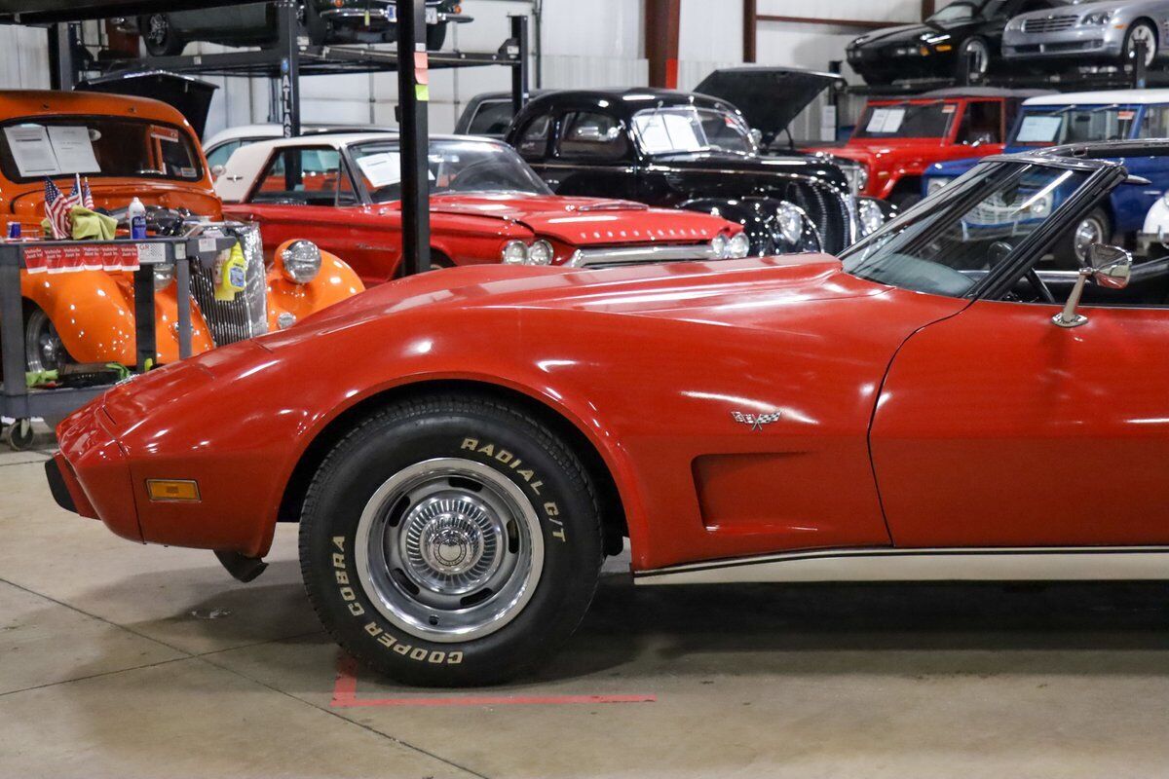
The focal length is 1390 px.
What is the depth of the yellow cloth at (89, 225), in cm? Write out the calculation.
Edges: (69, 222), (117, 222)
Physical size ≈ 20.5 cm
Apparent size = 117 - 69 = 48 px
Depth = focal length · physical size / apparent size = 1390 · 20.5 / 48 = 593.6 cm
